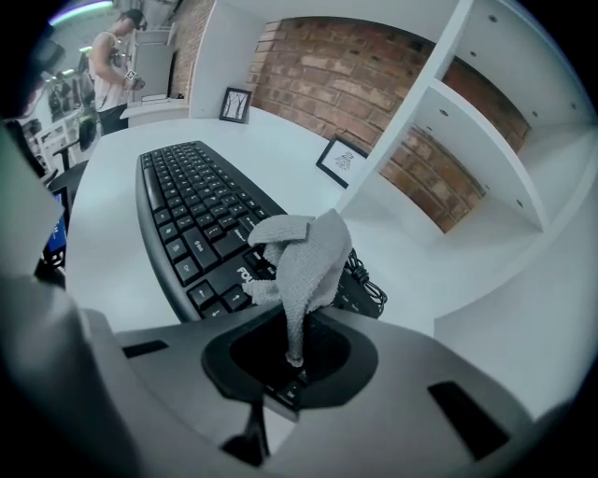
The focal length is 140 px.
How far is the grey cloth at 304,258 from me, looking through this camera, in mm? A rough figure will do. Reply in plain English. The grey cloth at 304,258 sits about 100 millimetres away.
How far is the point at 398,289 from where the picture was taken, in mm? A rough figure will do. Reply in plain English. Estimated at 195 millimetres.
The point at 333,190 is how far from the camera, in mm? A rough figure will do. Reply in plain English. Roughly 334 millimetres.
Depth of the point at 347,214 from the viewer, in mm? A rough figure will do. Reply in plain English. Close to 269 millimetres.
